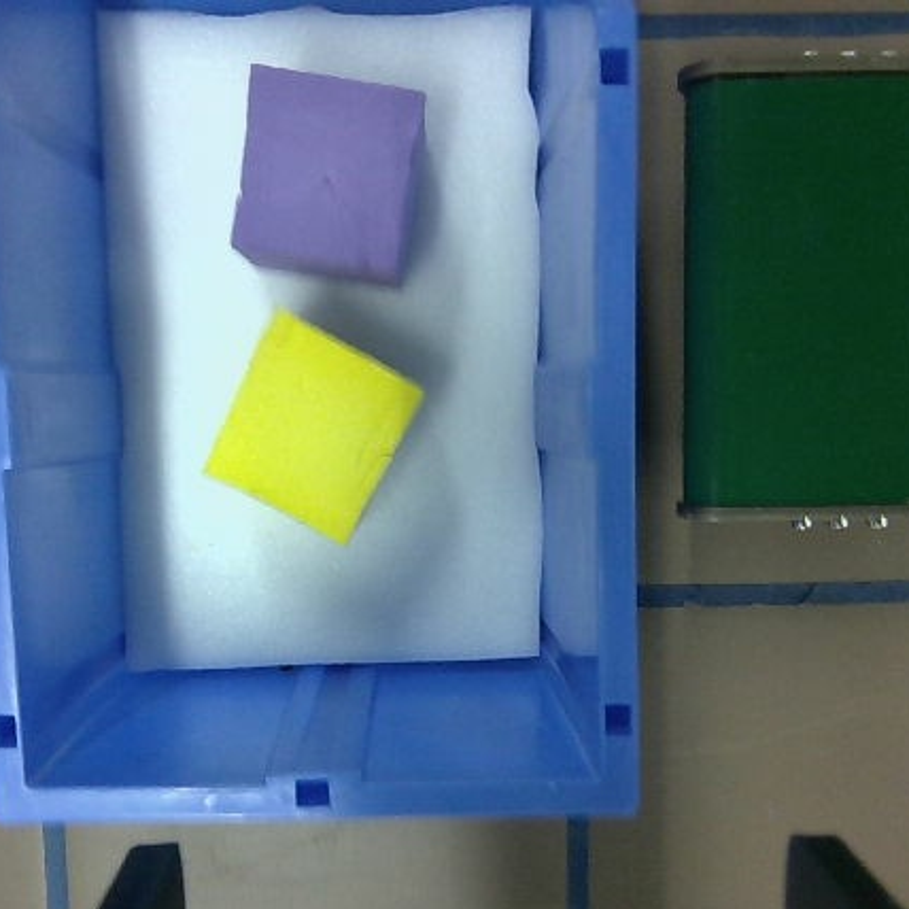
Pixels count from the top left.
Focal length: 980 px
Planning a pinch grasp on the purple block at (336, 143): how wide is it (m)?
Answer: 0.058 m.
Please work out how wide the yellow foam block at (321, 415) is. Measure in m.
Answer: 0.057 m.
